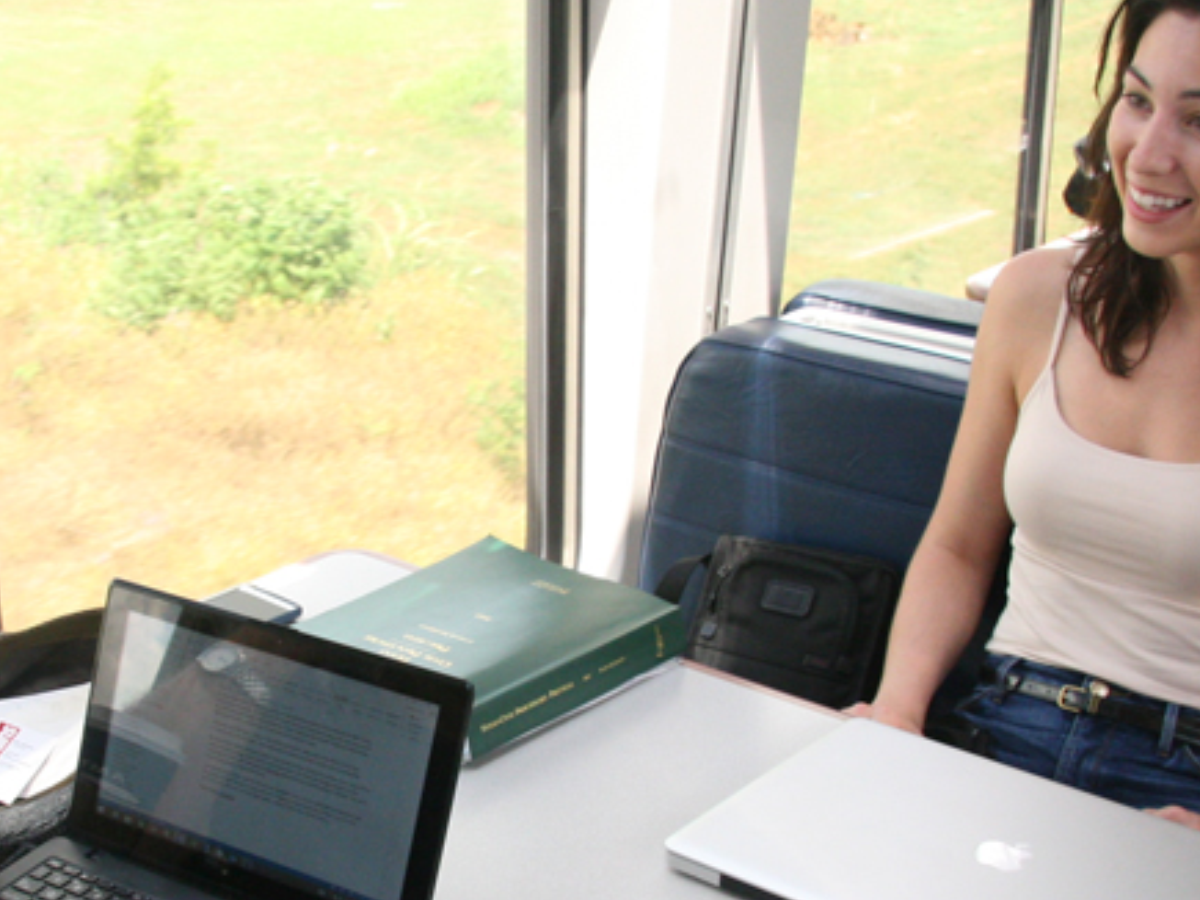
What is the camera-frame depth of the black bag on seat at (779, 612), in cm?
221.7
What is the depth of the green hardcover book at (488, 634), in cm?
184.8
